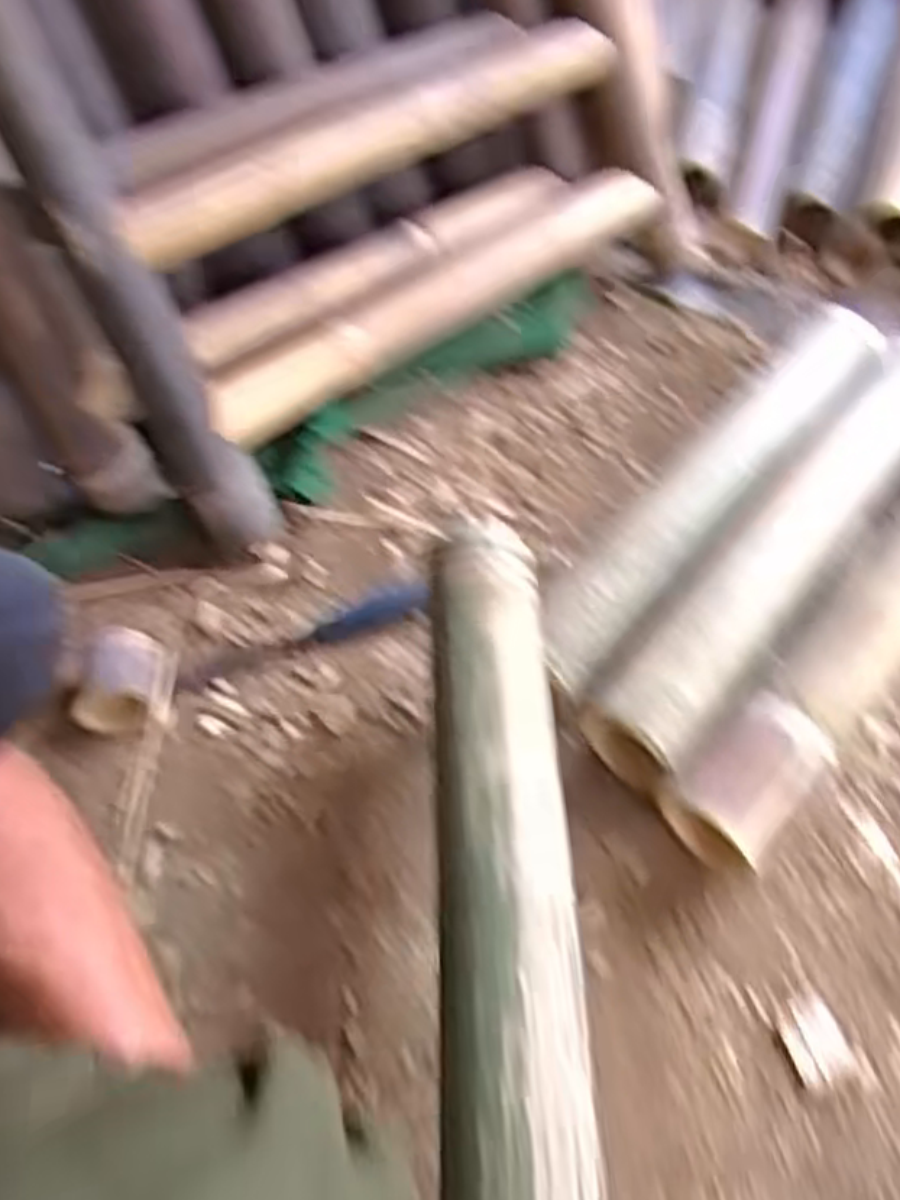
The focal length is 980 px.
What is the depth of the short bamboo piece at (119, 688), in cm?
71.7
